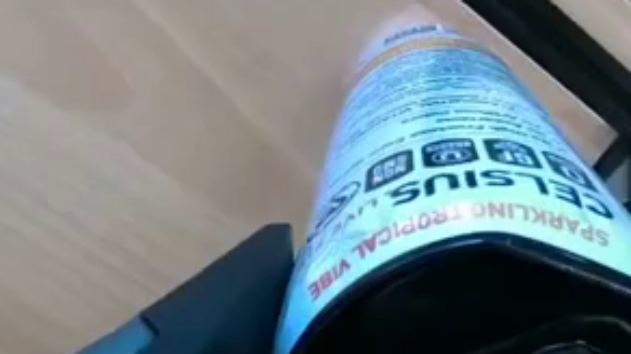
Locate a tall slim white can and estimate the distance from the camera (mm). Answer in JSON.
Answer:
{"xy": [463, 186], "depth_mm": 83}

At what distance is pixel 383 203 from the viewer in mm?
86

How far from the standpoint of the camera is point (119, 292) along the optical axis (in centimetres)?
25.5

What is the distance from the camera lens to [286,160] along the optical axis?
241 millimetres

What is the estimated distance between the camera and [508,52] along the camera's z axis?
0.812 ft

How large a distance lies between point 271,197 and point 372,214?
16.0 cm

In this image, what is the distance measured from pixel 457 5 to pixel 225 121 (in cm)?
8.6

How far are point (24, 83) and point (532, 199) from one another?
0.190 metres

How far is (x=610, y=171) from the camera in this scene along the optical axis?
10.67 inches

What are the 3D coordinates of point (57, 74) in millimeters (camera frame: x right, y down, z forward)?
(-78, -32, 229)

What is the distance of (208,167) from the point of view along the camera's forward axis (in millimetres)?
240

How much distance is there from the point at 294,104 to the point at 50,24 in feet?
0.253

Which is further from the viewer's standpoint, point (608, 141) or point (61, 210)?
point (608, 141)

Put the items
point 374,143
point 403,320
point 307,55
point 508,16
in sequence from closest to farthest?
point 403,320
point 374,143
point 307,55
point 508,16

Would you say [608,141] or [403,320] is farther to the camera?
[608,141]

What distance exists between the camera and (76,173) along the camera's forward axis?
0.240m

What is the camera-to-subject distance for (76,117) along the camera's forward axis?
0.767ft

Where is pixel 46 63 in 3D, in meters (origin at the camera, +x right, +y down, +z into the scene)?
(-0.081, -0.035, 0.228)
